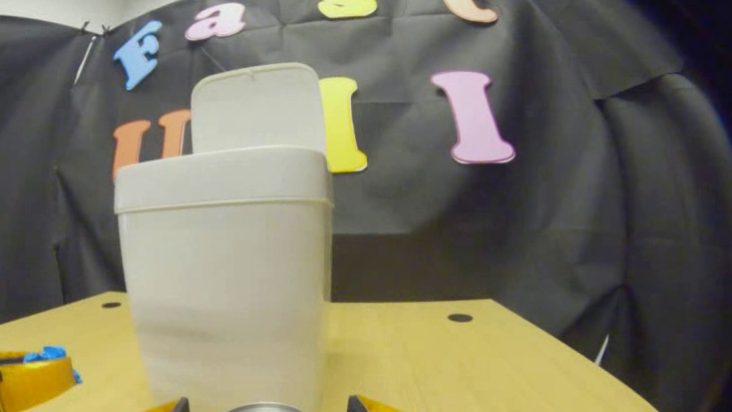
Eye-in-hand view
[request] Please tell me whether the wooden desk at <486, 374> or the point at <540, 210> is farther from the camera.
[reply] the point at <540, 210>
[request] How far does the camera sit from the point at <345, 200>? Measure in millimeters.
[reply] approximately 779 millimeters
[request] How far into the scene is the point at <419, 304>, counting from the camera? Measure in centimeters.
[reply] approximately 72.8 centimeters
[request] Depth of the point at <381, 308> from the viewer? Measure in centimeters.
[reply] approximately 69.5 centimeters
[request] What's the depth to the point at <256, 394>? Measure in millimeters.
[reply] approximately 217 millimeters
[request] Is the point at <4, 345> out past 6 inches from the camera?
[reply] yes
